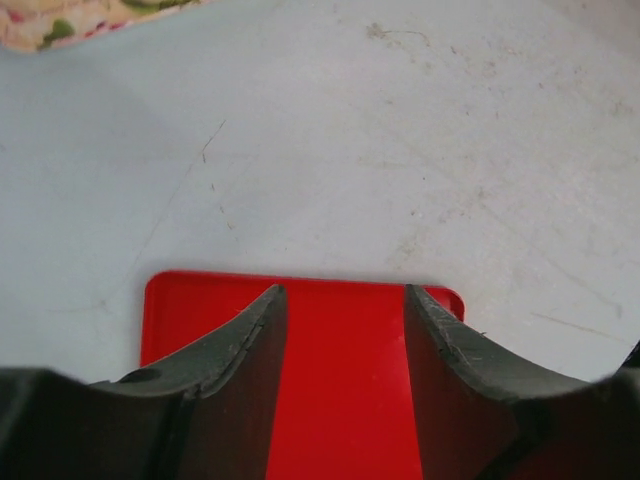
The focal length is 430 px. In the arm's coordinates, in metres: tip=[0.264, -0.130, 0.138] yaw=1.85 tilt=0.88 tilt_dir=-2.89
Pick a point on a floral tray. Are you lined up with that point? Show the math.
Floral tray: at (34, 25)
Where the gripper would land if it went straight down: (340, 267)
Offset right in the picture ≈ -0.189 m
Offset up in the picture ≈ 0.153 m
Picture right, in the arm's axes = (cos(yaw), sin(yaw)) = (cos(1.85), sin(1.85)) = (-0.276, 0.961)
Picture up, in the arm's axes = (-sin(yaw), cos(yaw)) = (-0.961, -0.276)
Move = offset right × picture right + offset up × picture up = -0.189 × (-0.276, 0.961) + 0.153 × (-0.961, -0.276) = (-0.095, -0.224) m
New position = tip + move = (0.264, -0.130) + (-0.095, -0.224) = (0.169, -0.354) m
Length of the move = √((-0.095)² + (-0.224)²) = 0.243 m
Lined up (within 0.02 m)? 0.243 ≥ 0.02, so no
